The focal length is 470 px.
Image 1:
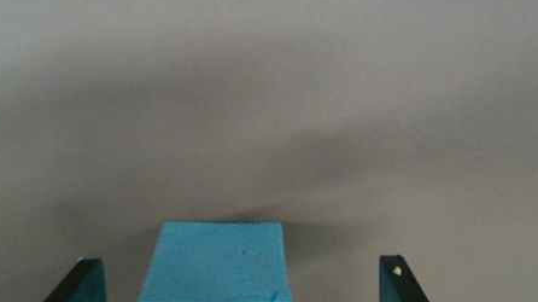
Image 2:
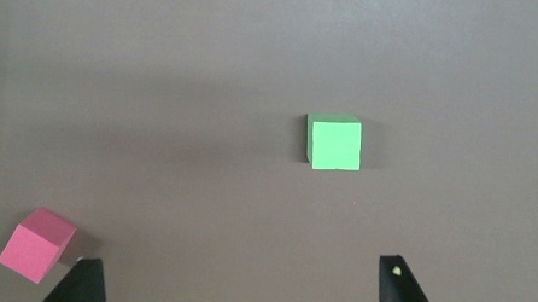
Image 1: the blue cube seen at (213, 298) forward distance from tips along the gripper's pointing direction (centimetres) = 1.2
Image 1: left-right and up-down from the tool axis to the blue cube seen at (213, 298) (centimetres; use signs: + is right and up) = [-1.2, -2.0]
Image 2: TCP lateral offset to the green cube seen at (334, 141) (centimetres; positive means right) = 8.8
